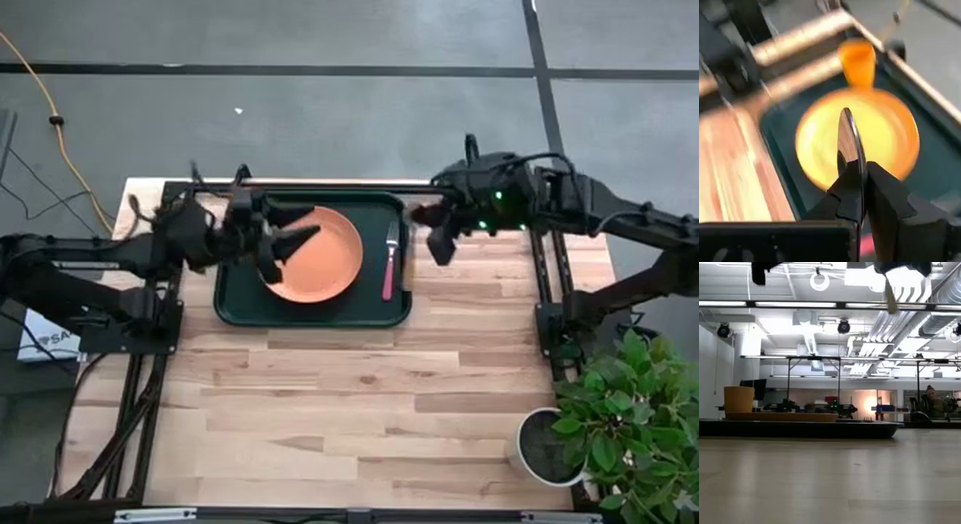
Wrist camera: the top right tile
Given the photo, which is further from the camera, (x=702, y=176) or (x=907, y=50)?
(x=907, y=50)

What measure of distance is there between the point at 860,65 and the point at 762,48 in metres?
0.409

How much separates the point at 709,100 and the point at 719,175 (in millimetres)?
235

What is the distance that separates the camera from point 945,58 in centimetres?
174.4

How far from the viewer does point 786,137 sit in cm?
55.1

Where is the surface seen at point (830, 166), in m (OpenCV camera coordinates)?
(0.002, 0.072, 0.484)

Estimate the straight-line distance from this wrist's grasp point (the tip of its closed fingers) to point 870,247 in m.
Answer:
0.335

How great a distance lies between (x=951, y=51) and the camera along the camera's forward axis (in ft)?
5.805

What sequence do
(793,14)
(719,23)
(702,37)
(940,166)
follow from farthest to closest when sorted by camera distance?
(793,14) → (719,23) → (702,37) → (940,166)

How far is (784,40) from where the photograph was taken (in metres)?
0.765

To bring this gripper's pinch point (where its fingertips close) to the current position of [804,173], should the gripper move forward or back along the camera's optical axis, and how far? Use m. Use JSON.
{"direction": "forward", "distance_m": 0.383}

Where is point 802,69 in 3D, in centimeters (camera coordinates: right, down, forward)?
(-7.6, -17.5, 67.7)

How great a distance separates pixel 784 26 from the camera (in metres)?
2.339

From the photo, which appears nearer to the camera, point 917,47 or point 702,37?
point 702,37

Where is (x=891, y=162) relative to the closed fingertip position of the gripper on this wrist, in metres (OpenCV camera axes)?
(0.105, 0.043, 0.350)

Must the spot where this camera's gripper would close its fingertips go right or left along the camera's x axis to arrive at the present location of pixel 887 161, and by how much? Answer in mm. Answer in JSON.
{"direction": "right", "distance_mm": 99}

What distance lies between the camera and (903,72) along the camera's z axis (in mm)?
581

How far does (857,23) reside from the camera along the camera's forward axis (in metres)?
0.736

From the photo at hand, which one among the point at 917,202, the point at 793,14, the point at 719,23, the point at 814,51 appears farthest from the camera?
the point at 793,14

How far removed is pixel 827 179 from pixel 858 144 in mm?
370

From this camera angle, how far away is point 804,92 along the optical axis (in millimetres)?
615

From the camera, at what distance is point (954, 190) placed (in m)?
0.416

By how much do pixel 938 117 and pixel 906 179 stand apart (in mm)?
150

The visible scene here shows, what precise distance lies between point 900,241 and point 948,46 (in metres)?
2.098

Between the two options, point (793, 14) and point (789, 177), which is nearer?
point (789, 177)

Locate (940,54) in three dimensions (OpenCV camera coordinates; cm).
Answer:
(85.7, -59.6, 178.2)
